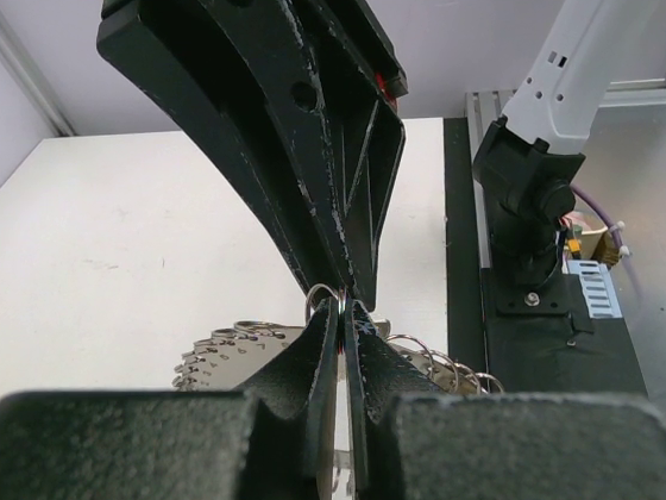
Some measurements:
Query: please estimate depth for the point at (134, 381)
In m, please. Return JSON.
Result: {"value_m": 0.481}
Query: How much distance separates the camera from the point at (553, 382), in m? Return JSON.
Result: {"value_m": 0.408}
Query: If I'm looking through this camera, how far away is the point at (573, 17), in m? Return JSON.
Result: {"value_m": 0.348}
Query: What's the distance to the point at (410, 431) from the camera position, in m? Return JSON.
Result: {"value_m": 0.035}
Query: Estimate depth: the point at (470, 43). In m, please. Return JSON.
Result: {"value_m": 0.669}
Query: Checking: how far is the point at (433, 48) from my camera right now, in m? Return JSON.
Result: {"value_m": 0.681}
